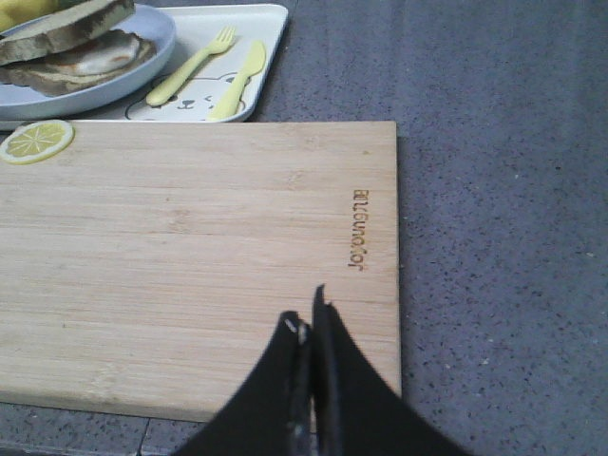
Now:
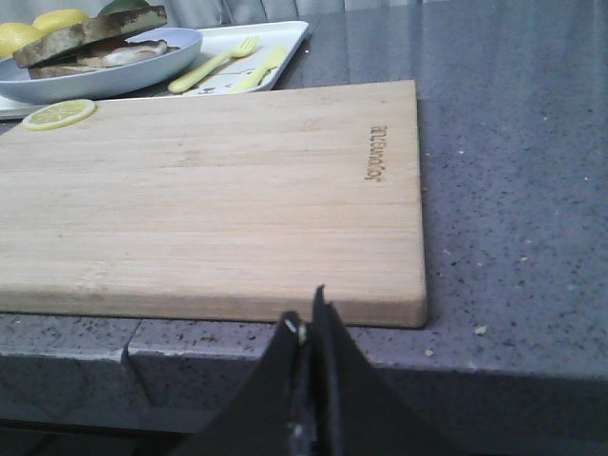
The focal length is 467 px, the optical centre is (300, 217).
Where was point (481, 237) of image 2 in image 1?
[450, 333]
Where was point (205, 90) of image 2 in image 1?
[185, 104]
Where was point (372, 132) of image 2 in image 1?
[355, 198]
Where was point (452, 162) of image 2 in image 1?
[428, 231]
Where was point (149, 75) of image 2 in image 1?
[125, 88]
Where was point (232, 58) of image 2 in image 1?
[210, 55]
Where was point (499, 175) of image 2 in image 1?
[469, 251]
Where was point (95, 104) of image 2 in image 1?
[72, 128]
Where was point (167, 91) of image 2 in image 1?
[145, 103]
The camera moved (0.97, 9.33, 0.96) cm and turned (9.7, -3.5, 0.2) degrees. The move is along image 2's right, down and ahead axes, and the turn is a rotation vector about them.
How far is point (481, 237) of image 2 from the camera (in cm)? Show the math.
Same point in image 1: (450, 333)
Lens distortion: small
Corrected for the turn = (450, 333) rotated by (-9.7, 3.5, -0.2) degrees = (493, 425)
Disparity in y = 425 - 237 = 188 px
Pixels from centre = 425 - 217 = 208 px
Depth = (focal length · move down - pixels from centre · move ahead) / disparity = (467 · 9.33 - 208 · 0.96) / 188 = (4357.11 - 199.68) / 188 = 4157.43 / 188 = 22.1 cm
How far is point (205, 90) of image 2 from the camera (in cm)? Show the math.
Same point in image 1: (185, 104)
Lens distortion: small
Corrected for the turn = (185, 104) rotated by (-9.7, 3.5, -0.2) degrees = (217, 186)
Disparity in y = 186 - 90 = 96 px
Pixels from centre = 186 - 217 = -31 px
Depth = (focal length · move down - pixels from centre · move ahead) / disparity = (467 · 9.33 - (-31) · 0.96) / 96 = (4357.11 - (-29.76)) / 96 = 4386.87 / 96 = 45.7 cm
